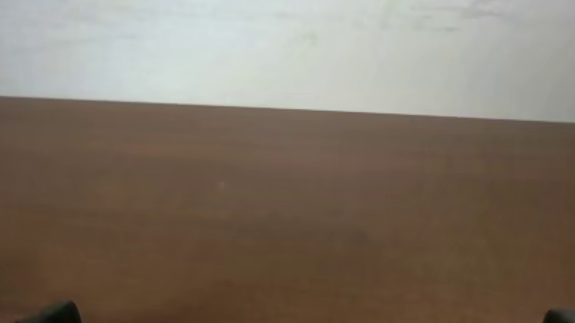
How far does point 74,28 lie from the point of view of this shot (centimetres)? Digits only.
64.4

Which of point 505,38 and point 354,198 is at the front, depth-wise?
point 354,198

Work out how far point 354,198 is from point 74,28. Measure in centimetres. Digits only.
45.0

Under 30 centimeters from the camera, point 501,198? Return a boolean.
False

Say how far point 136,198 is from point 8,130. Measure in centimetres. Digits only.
26.9

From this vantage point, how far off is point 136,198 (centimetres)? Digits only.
46.6

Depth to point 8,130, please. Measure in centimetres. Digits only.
61.8

